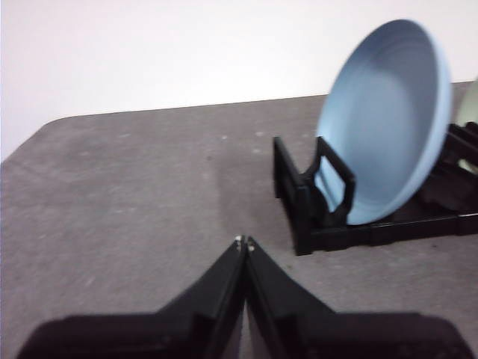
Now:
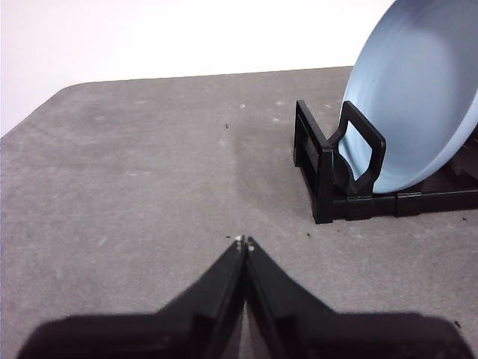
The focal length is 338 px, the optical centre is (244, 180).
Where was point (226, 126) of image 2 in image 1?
[209, 158]
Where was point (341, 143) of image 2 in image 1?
[318, 175]
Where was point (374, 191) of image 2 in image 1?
[348, 222]
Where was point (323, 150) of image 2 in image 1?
[298, 187]
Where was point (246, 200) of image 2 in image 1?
[229, 233]
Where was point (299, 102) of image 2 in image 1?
[275, 138]
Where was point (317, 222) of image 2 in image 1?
[297, 254]
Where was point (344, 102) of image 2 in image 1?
[317, 138]
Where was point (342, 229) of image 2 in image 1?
[321, 261]
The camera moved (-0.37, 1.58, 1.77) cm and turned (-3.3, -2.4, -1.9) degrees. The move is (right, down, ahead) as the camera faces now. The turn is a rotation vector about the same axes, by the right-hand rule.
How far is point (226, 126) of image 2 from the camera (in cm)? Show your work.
In image 1: (209, 158)
Lens distortion: small
Without the rotation = (209, 158) rotated by (3.3, 2.4, 1.9) degrees = (224, 138)
Disparity in y = 138 − 126 = 12 px
Pixels from centre = 138 − 180 = -42 px
Depth = (focal length × move down − pixels from centre × move ahead) ÷ disparity = (338 × 1.58 − (-42) × 1.77) ÷ 12 = (534.04 − (-74.34)) ÷ 12 = 608.38 ÷ 12 = 50.7 cm
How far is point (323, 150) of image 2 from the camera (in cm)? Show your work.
In image 1: (298, 187)
Lens distortion: small
Without the rotation = (298, 187) rotated by (3.3, 2.4, 1.9) degrees = (313, 170)
Disparity in y = 170 − 150 = 20 px
Pixels from centre = 170 − 180 = -10 px
Depth = (focal length × move down − pixels from centre × move ahead) ÷ disparity = (338 × 1.58 − (-10) × 1.77) ÷ 20 = (534.04 − (-17.7)) ÷ 20 = 551.74 ÷ 20 = 27.6 cm
